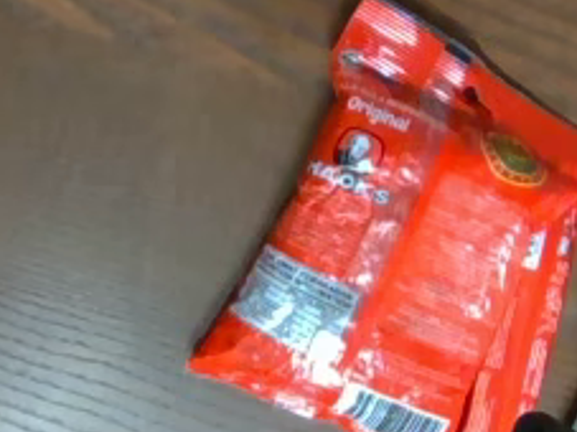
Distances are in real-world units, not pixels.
how far between the spot at 77,19 and the spot at 433,44
14.4 centimetres
What's the camera depth reading for the spot at 273,80?
34.3 centimetres
So how far away from us is the spot at 77,19 in this picture?
33.2 centimetres
What's the distance to the spot at 512,54 from the camera position?
35.3 centimetres
Is distance camera to the spot at 237,57 smaller than 50 centimetres? (Y/N)
Y
Now find how far the spot at 237,57 is from the spot at 273,80.
1.8 centimetres
Camera distance of the spot at 433,44?
33.0 centimetres
please estimate depth for the spot at 3,369
33.9 centimetres
